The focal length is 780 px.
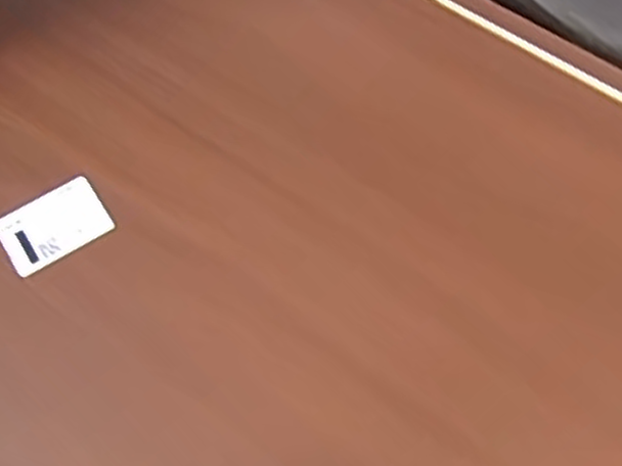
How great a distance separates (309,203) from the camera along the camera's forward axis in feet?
1.539

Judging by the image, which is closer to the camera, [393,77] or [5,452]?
[5,452]

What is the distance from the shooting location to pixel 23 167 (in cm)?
45.5

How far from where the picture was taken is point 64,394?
0.411m

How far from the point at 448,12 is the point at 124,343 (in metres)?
0.302

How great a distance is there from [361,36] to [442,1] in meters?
0.060

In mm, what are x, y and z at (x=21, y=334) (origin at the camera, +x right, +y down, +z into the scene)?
(-159, 56, 415)

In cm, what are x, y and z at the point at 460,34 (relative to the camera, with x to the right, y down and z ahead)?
(9.5, -12.8, 52.7)

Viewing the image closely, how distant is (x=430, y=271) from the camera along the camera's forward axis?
0.455 metres

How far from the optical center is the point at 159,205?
458 mm

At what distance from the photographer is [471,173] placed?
49.0 cm

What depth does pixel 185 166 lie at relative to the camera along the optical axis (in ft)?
1.548

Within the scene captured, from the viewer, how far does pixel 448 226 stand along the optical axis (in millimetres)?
469

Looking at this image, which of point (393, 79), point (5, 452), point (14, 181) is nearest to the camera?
point (5, 452)

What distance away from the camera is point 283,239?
1.507 ft

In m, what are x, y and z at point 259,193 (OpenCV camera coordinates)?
(-0.031, -0.024, 0.470)

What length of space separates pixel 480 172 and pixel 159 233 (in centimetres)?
19.8

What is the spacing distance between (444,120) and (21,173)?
261 mm

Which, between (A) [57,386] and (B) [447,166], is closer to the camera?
(A) [57,386]

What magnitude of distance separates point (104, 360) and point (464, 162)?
9.65 inches

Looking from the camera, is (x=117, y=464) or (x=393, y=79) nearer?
(x=117, y=464)

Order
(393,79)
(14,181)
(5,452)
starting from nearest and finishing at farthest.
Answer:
(5,452)
(14,181)
(393,79)

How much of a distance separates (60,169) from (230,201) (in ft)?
0.341
